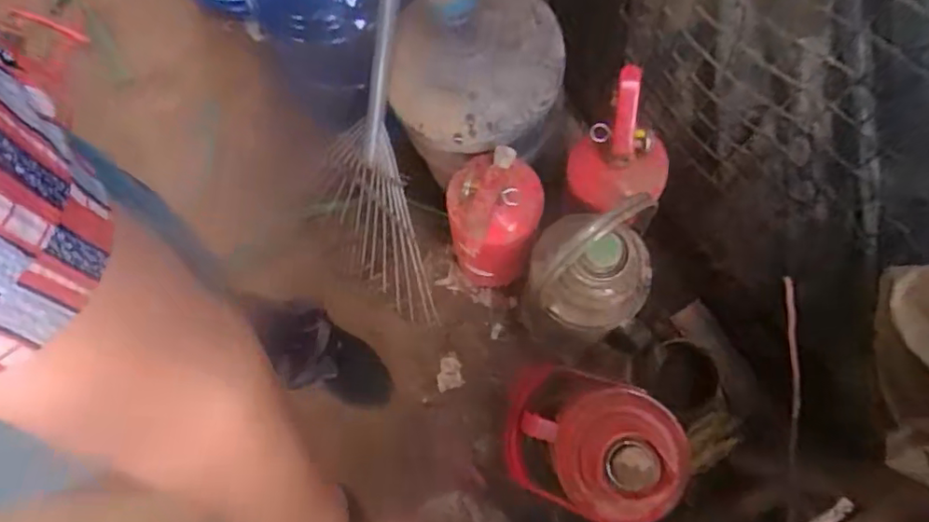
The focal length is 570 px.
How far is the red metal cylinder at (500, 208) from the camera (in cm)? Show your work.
Opposite edges: (498, 146), (498, 288)
Real span ≈ 20.3 cm
Apparent span = 288 − 146 = 142 px
Distance = focal length × real span / apparent span = 570 × 20.3 / 142 = 81.5 cm
